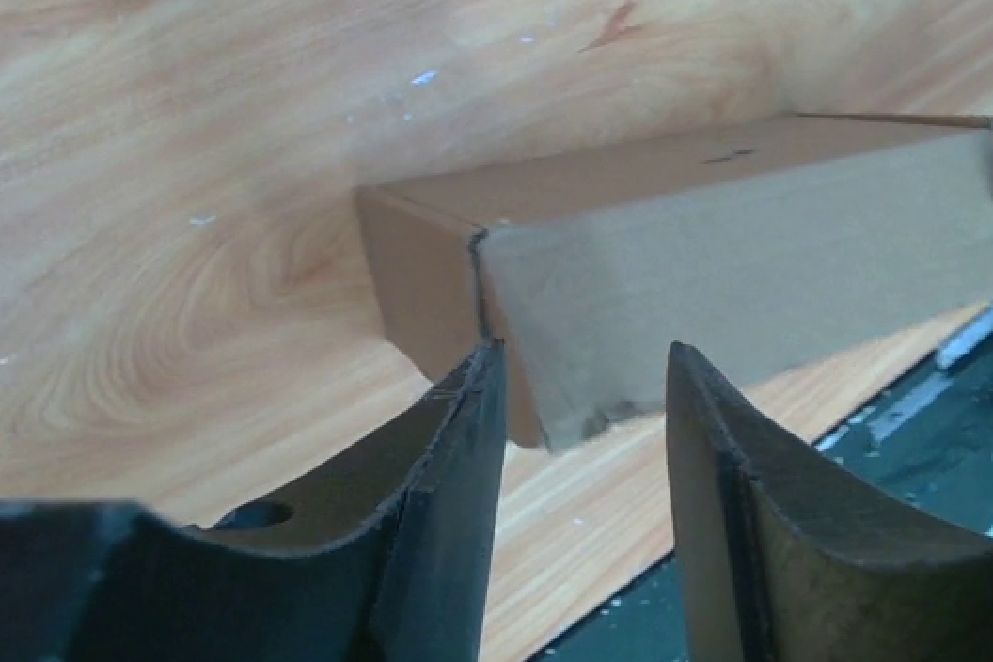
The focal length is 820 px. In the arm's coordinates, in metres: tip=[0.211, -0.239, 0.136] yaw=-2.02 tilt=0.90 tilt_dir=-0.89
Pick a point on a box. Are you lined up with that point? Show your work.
Box: pixel (779, 236)
Going straight down, the gripper lands at: (520, 329)
Gap right in the image ~ 0.072 m
Gap up in the image ~ 0.018 m
Image right, in the arm's axes = (cos(yaw), sin(yaw)) = (cos(-2.02), sin(-2.02)) = (-0.434, -0.901)
Image up, in the arm's axes = (-sin(yaw), cos(yaw)) = (0.901, -0.434)
Move = gap right * image right + gap up * image up = 0.072 * (-0.434, -0.901) + 0.018 * (0.901, -0.434) = (-0.015, -0.073) m
Goal = tip + move = (0.211, -0.239) + (-0.015, -0.073) = (0.196, -0.312) m
Length of the move = sqrt((-0.015)**2 + (-0.073)**2) = 0.075 m
Lined up (within 0.02 m)? 0.075 >= 0.02, so no
